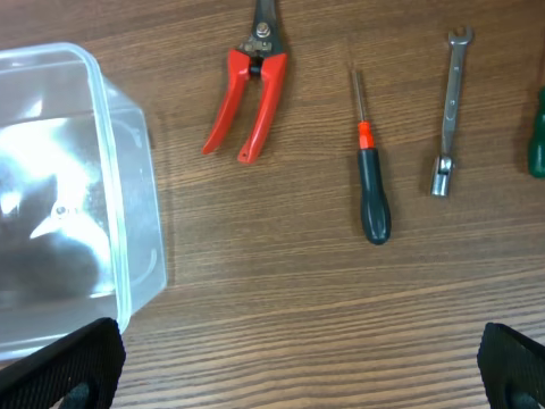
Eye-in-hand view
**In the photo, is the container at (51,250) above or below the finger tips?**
above

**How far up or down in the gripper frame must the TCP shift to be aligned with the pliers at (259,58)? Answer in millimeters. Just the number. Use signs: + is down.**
-53

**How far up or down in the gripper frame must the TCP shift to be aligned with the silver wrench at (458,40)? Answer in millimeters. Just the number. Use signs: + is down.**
-68

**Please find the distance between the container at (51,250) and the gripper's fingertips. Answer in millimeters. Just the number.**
321

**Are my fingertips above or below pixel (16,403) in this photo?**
above

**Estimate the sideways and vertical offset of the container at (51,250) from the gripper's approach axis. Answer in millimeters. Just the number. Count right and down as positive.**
[-223, 103]

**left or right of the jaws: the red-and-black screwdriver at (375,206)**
right

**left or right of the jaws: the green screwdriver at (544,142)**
right

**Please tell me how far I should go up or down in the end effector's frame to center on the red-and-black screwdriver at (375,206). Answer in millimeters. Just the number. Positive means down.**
50

